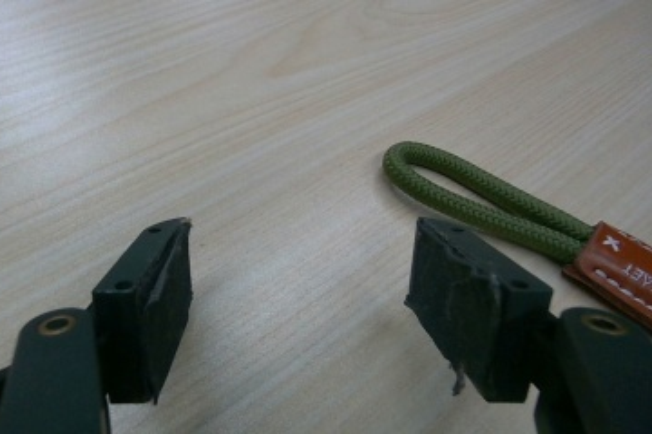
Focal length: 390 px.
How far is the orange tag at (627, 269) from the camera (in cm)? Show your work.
Real size ≈ 2.1 cm
Edge pixels: (606, 301), (645, 244)
Apparent size = √((645 - 606)² + (301 - 244)²) = 69 px
Depth = focal length × real size / apparent size = 390 × 2.1 / 69 = 11.9 cm
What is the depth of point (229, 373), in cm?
10.3
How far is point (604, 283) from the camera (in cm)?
11.7
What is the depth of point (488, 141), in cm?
16.0
